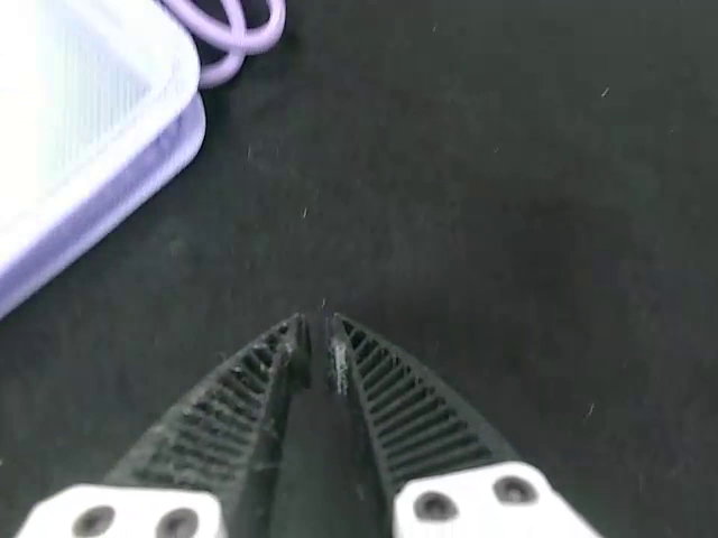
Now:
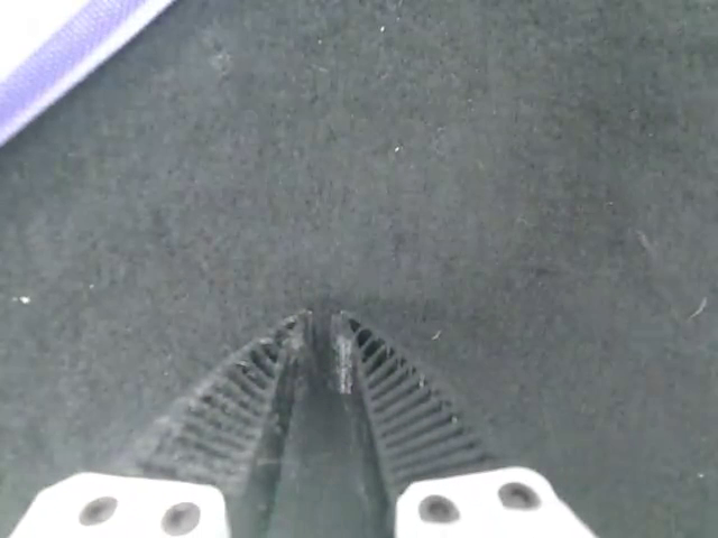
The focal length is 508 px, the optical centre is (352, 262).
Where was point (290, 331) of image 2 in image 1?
moved
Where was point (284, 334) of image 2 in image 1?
moved
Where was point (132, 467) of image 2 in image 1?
on the gripper
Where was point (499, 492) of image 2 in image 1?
on the gripper
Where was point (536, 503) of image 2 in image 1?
on the gripper
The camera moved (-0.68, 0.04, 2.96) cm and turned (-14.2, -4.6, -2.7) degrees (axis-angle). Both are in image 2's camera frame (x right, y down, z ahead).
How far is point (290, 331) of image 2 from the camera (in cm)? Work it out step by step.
In image 1: it moved, so can't triangulate
Depth by eye ~ 12.2 cm
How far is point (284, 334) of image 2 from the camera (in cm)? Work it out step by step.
In image 1: it moved, so can't triangulate
Depth by eye ~ 12.1 cm
